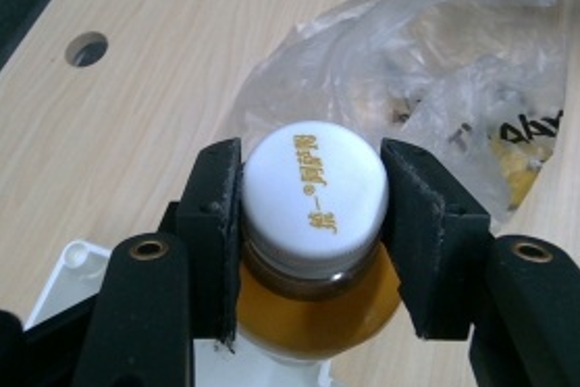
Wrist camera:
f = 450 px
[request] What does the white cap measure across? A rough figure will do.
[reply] Approximately 3 centimeters.
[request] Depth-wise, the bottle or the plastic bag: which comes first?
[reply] The bottle.
